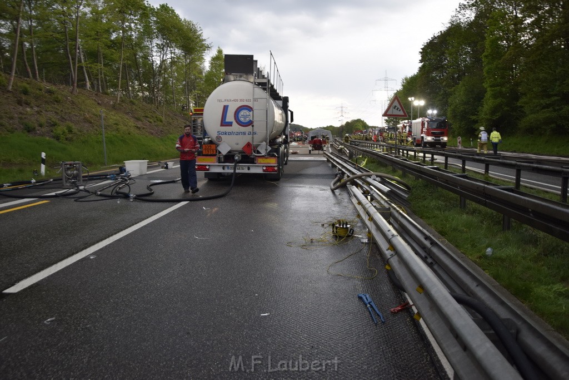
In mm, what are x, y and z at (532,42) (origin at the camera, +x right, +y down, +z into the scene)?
(18622, -11094, 31000)

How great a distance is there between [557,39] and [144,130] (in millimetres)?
33297

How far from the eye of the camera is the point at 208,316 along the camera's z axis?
142 inches

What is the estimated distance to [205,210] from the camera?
29.2ft

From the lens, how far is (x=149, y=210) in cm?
883

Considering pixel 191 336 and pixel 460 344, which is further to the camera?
pixel 191 336

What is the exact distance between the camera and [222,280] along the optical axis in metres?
4.55

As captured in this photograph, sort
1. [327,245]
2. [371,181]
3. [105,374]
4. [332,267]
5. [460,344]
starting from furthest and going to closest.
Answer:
[371,181], [327,245], [332,267], [105,374], [460,344]

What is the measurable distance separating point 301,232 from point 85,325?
401 centimetres

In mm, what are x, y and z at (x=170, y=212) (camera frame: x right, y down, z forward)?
(-2387, 465, 8633)

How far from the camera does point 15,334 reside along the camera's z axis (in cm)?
324

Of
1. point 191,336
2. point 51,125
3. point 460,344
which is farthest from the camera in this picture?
point 51,125

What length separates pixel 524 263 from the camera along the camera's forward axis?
4.68 metres

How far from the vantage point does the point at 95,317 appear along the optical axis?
11.7 ft

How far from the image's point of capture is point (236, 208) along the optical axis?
9.23m

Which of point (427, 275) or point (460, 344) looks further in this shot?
point (427, 275)

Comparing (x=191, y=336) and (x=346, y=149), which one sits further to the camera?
(x=346, y=149)

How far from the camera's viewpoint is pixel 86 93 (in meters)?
39.4

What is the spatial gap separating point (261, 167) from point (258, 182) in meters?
1.82

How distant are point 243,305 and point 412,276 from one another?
5.18 ft

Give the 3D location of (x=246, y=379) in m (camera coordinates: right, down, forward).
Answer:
(-0.24, 1.22, 2.67)

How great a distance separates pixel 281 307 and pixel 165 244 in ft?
9.24

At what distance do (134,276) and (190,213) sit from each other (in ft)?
12.9
